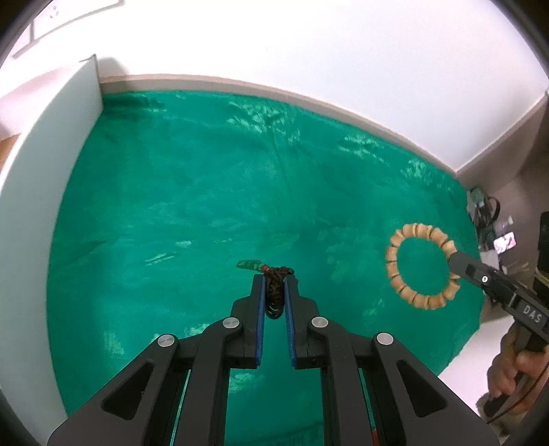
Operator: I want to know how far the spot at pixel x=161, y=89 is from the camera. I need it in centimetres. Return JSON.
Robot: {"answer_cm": 21.9}
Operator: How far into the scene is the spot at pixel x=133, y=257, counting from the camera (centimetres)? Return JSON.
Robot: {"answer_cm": 16.4}
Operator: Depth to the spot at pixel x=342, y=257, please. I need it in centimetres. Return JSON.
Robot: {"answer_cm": 24.1}
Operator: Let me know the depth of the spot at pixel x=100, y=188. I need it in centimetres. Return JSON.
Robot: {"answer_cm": 17.2}
